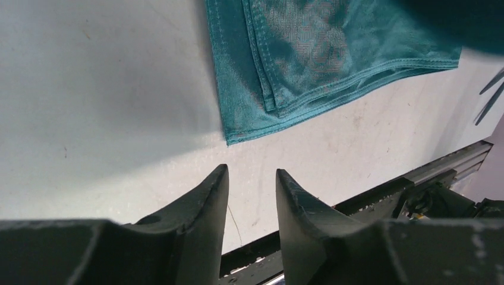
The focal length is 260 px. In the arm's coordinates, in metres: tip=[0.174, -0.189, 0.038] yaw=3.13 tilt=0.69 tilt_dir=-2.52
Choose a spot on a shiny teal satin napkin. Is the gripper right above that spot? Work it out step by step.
Shiny teal satin napkin: at (306, 53)
Spot straight below the gripper: (223, 150)
Offset right in the image ≈ 0.063 m
Offset up in the image ≈ 0.058 m
Image right, in the arm's axes = (cos(yaw), sin(yaw)) = (cos(3.13), sin(3.13)) = (-1.000, 0.012)
Image up, in the arm's axes = (-sin(yaw), cos(yaw)) = (-0.012, -1.000)
Move = offset right · image right + offset up · image up = 0.063 · (-1.000, 0.012) + 0.058 · (-0.012, -1.000) = (-0.064, -0.057) m
New position = tip + move = (0.174, -0.189) + (-0.064, -0.057) = (0.110, -0.246) m
Length of the move = √((-0.064)² + (-0.057)²) = 0.086 m
Lined up (within 0.02 m)? 0.086 ≥ 0.02, so no
